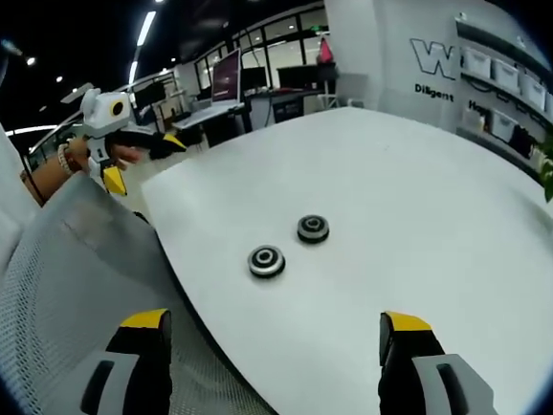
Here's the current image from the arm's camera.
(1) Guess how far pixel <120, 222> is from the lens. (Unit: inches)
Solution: Roughly 10.3 inches.
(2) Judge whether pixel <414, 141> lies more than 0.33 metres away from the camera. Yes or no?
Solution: Yes.
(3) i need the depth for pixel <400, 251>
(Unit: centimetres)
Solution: Roughly 22.8 centimetres.
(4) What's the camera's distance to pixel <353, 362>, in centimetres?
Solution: Roughly 13.4 centimetres.
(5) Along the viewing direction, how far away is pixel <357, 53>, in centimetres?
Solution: Roughly 171.0 centimetres.
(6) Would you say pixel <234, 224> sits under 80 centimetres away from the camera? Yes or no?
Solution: Yes.
